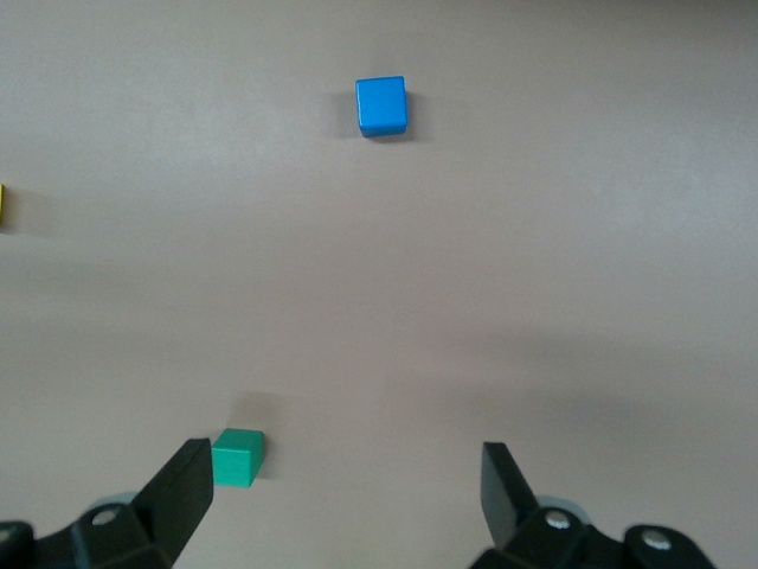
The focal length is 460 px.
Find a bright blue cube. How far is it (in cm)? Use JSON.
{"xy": [383, 107], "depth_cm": 47.3}
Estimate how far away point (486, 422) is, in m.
0.581
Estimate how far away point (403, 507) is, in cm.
60.5
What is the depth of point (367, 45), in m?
0.507
